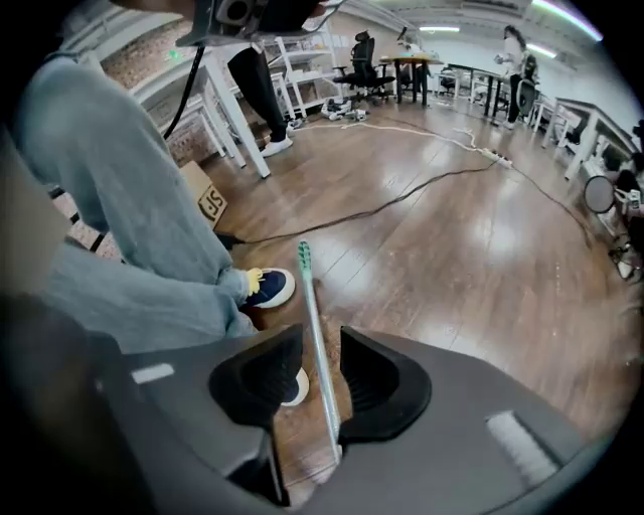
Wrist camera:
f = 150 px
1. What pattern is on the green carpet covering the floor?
The floor is brown wood-look planks, not green carpet.
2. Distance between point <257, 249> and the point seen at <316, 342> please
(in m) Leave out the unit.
0.390
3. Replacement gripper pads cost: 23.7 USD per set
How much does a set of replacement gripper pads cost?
A set of replacement gripper pads costs 23.7 USD.
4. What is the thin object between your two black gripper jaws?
It looks like a toothbrush with a pale, clear handle and green bristles.
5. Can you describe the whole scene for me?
This is a wide-angle view of a bright workspace with a shiny brown floor, white tables, shelves and office chairs. Someone in light blue jeans is close by on the left, and other people are standing further back. Cables run across the floor, and a pair of black gripper jaws is in the foreground.
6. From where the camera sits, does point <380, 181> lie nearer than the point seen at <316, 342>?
No
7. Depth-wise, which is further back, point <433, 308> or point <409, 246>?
point <409, 246>
